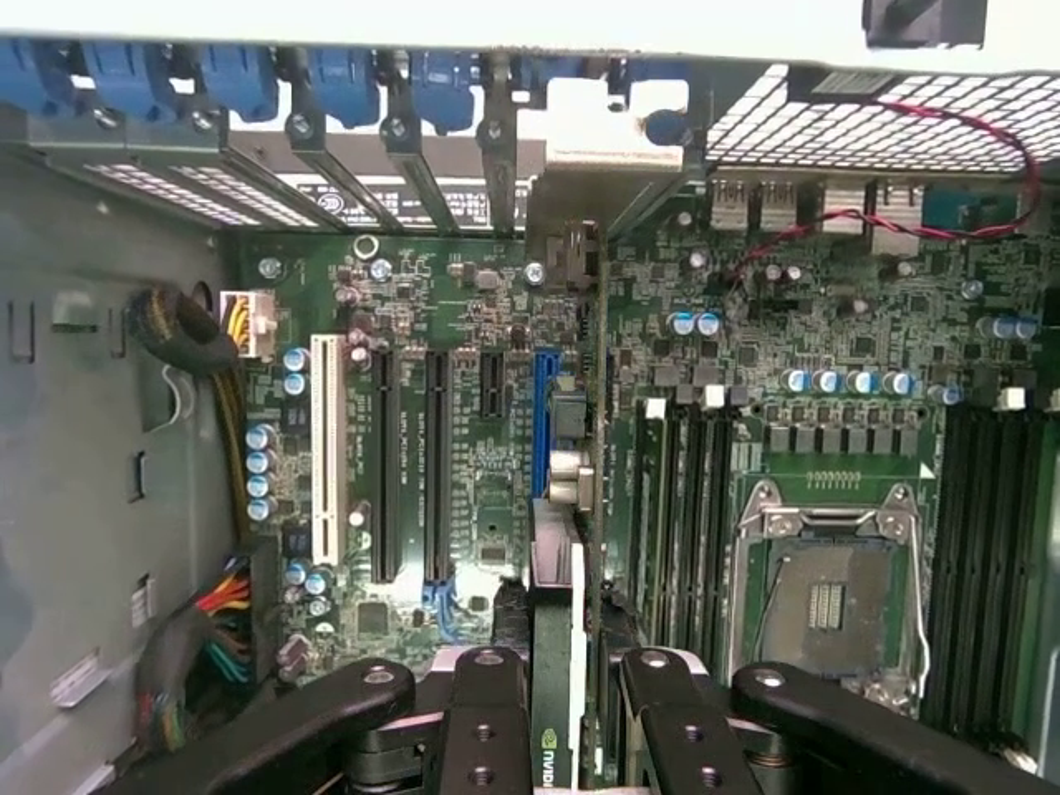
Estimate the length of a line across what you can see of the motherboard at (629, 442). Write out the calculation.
Physical span ≈ 27.4 cm
Opposite edges: (251, 423), (946, 458)
Span in the image = √((946 - 251)² + (458 - 423)²) = 696 px
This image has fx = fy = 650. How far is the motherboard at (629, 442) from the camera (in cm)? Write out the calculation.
Depth = focal length · physical span / span in the image = 650 · 27.4 / 696 = 25.6 cm
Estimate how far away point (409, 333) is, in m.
0.248
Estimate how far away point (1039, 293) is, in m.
0.254
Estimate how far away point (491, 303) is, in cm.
24.8
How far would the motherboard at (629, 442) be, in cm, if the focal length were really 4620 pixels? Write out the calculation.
Depth = focal length · physical span / span in the image = 4620 · 27.4 / 696 = 181.9 cm
